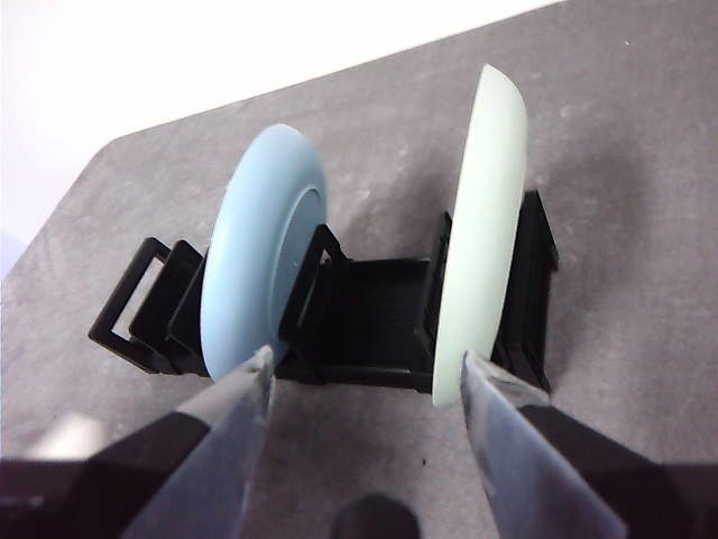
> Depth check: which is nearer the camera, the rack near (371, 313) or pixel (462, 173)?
pixel (462, 173)
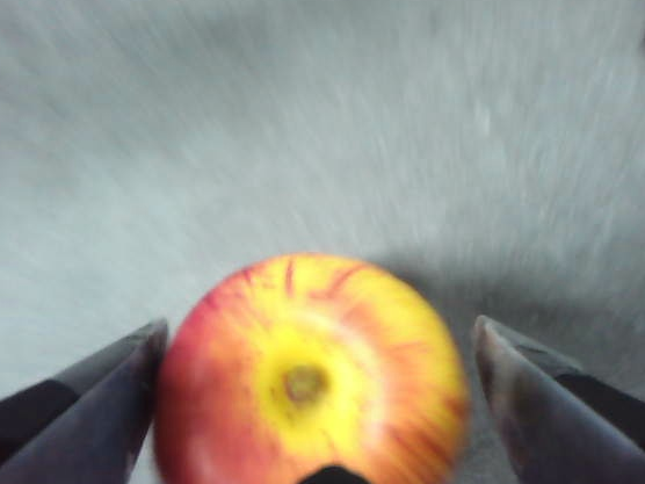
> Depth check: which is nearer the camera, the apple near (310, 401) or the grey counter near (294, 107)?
apple
